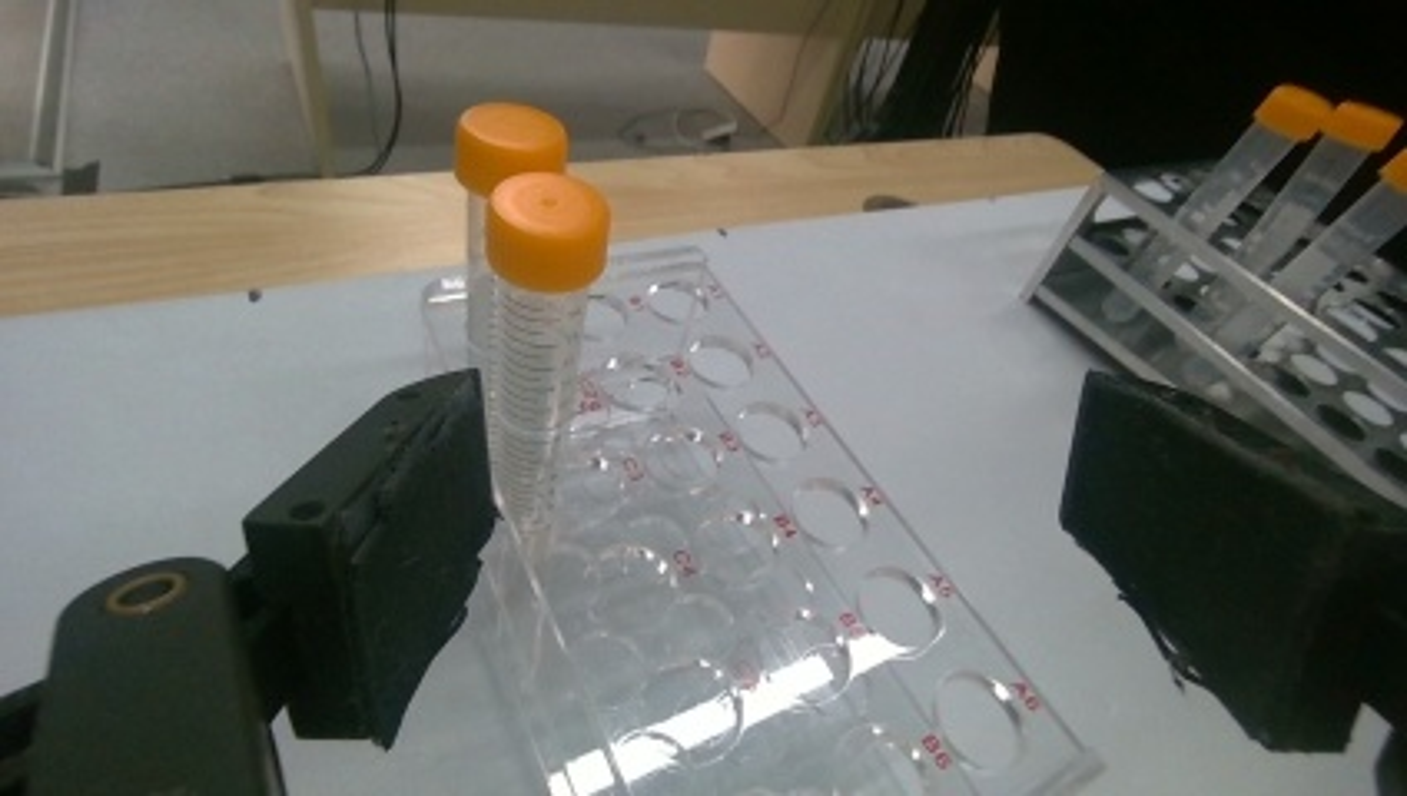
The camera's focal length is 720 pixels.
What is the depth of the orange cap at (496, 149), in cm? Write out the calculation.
True size ≈ 2.0 cm
Endpoints: (456, 149), (565, 149)
Apparent size = 565 - 456 = 109 px
Depth = focal length × true size / apparent size = 720 × 2.0 / 109 = 13.2 cm
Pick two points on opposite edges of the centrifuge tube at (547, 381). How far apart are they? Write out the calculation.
True size ≈ 6.6 cm
Endpoints: (547, 174), (547, 529)
Apparent size = 529 - 174 = 355 px
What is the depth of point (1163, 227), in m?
0.305
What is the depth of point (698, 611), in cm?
13.3
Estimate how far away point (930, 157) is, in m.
0.520
